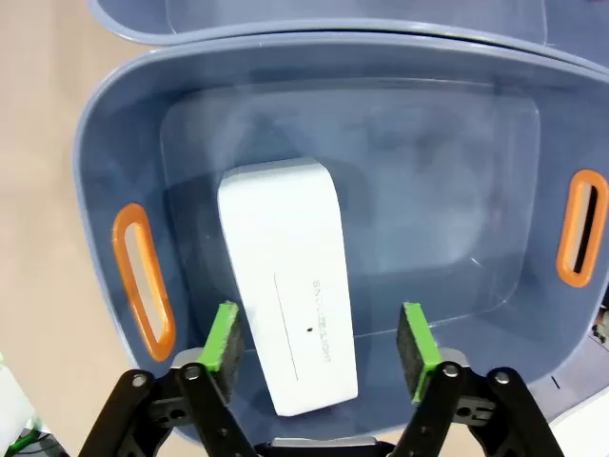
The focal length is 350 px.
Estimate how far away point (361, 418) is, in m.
0.183
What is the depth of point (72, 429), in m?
0.281
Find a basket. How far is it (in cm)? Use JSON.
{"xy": [114, 143], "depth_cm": 12.8}
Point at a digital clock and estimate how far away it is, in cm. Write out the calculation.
Location: (285, 285)
Edge pixels: (241, 298), (346, 274)
Apparent size = √((346 - 241)² + (298 - 274)²) = 108 px
True size ≈ 4.5 cm
Distance from the camera = focal length · true size / apparent size = 350 · 4.5 / 108 = 14.6 cm
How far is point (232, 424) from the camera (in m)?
0.077
